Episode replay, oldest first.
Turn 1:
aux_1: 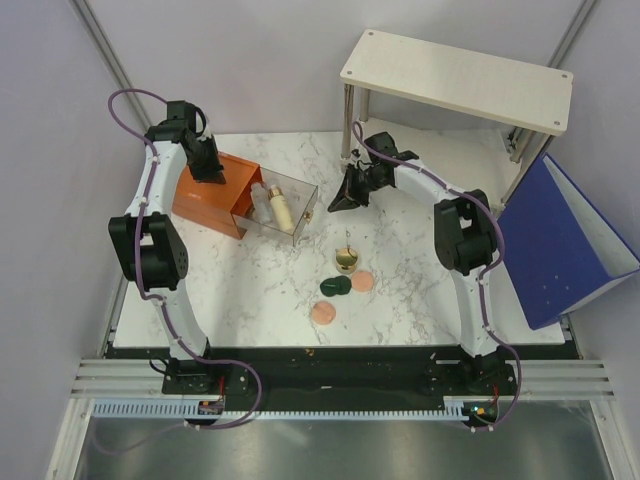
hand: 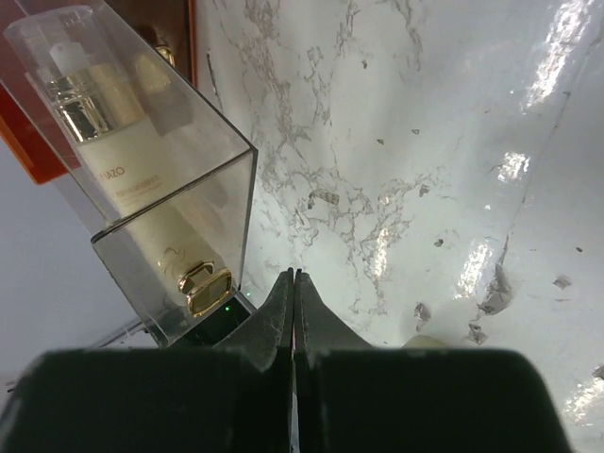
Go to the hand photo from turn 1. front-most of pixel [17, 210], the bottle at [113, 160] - the bottle at [113, 160]
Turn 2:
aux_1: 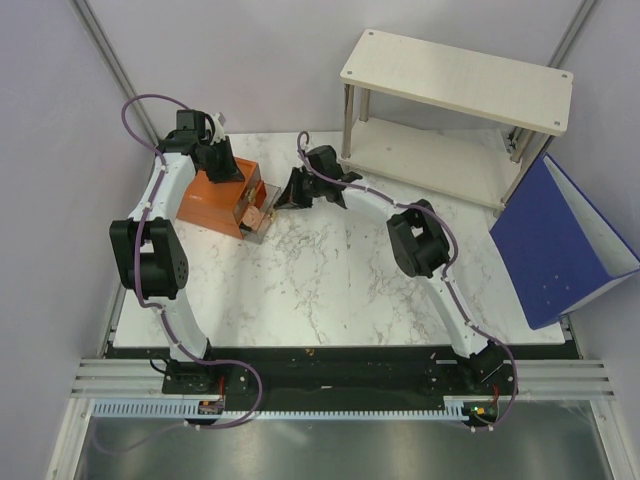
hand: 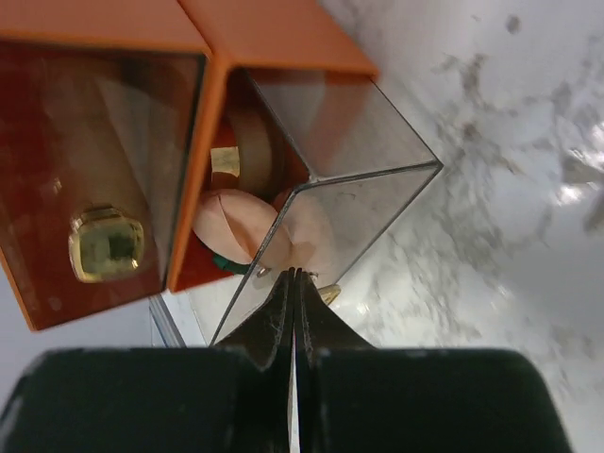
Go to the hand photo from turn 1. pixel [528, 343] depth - 17.5 cm
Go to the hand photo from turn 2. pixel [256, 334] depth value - 8.5 cm
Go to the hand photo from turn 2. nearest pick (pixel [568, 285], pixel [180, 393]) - pixel [180, 393]
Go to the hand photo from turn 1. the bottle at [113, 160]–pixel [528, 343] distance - 22.8 cm
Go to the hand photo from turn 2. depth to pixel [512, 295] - 13.1 cm
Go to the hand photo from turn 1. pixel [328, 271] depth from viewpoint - 30.1 cm
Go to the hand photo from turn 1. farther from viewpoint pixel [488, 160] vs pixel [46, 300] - pixel [46, 300]
